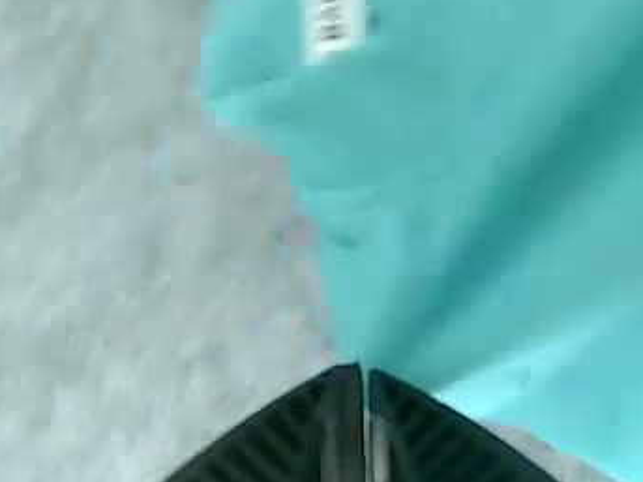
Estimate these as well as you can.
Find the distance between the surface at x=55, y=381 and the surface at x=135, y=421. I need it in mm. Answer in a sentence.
The vector from the surface at x=55, y=381 to the surface at x=135, y=421 has a length of 22 millimeters.
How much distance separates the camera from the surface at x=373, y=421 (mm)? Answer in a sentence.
The depth of the surface at x=373, y=421 is 126 millimeters.
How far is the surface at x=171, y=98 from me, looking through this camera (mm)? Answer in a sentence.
From the viewpoint of this photo, the surface at x=171, y=98 is 194 millimeters away.
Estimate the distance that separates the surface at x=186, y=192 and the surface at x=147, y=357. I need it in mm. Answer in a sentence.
The 3D distance between the surface at x=186, y=192 and the surface at x=147, y=357 comes to 45 millimeters.
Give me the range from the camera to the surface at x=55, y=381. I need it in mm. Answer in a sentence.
The surface at x=55, y=381 appears at a camera distance of 223 millimeters.
